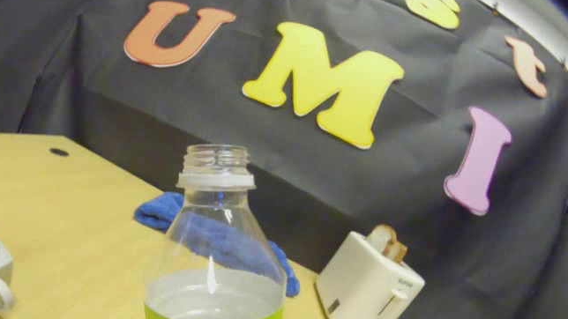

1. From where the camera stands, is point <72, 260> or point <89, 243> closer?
point <72, 260>
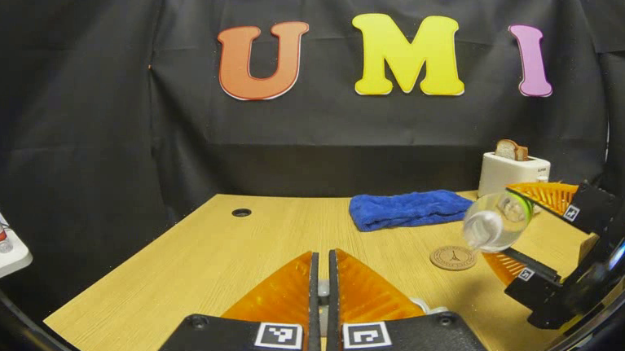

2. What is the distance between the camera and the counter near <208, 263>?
40.3 centimetres
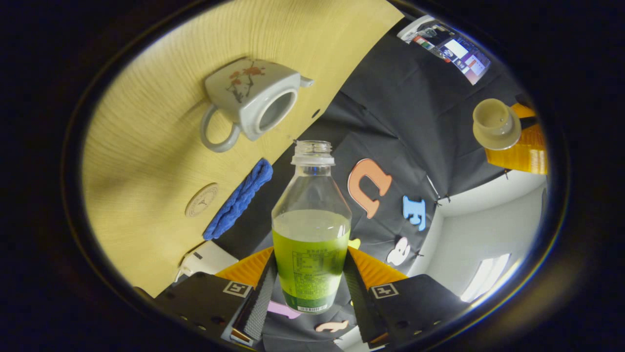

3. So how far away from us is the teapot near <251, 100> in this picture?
10.3 centimetres
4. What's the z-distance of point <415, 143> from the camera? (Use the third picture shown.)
101.2 centimetres
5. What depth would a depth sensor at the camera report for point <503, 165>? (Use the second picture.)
52.3 centimetres
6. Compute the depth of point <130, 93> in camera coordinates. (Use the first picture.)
76.3 centimetres
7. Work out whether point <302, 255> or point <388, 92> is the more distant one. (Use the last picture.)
point <388, 92>
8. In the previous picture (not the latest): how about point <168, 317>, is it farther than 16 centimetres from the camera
yep
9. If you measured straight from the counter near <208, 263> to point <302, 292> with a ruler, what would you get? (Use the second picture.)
36.2 centimetres
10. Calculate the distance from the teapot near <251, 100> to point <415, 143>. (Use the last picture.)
125.8 centimetres
